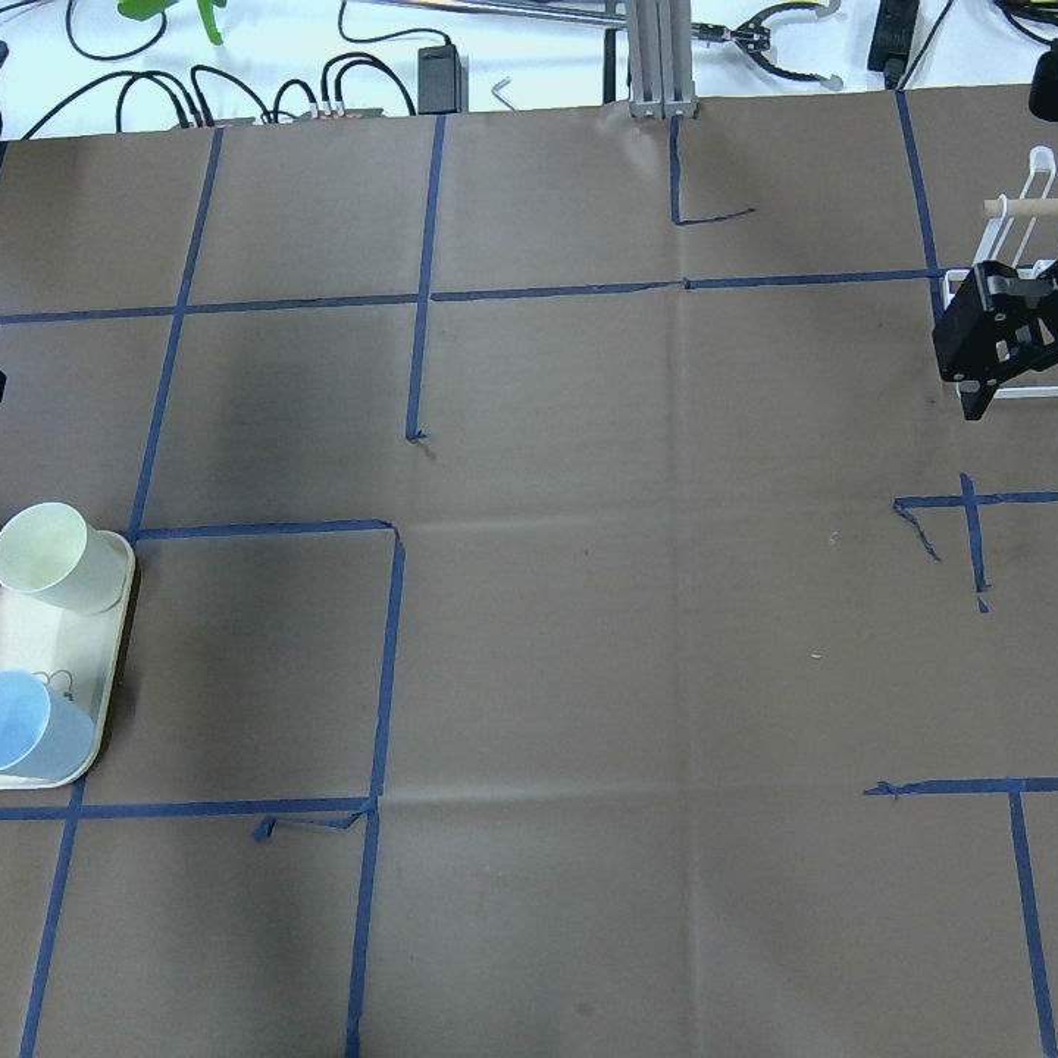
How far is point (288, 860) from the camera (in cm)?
78.0
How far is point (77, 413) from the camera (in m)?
0.963
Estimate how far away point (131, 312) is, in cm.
100.5
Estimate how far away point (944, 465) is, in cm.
89.3
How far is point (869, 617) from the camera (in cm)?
83.6
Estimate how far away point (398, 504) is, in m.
0.904
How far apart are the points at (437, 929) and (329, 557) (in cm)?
32.6
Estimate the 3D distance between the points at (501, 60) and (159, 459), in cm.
63.3
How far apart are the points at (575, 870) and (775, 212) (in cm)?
64.1
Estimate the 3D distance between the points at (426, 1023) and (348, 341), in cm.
60.2
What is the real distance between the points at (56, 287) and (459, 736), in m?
0.645
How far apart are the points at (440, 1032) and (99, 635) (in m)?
0.437
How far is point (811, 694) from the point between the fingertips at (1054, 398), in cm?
34.6
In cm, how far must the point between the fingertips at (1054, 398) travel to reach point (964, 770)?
34.7
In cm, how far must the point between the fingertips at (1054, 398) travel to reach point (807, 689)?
34.8
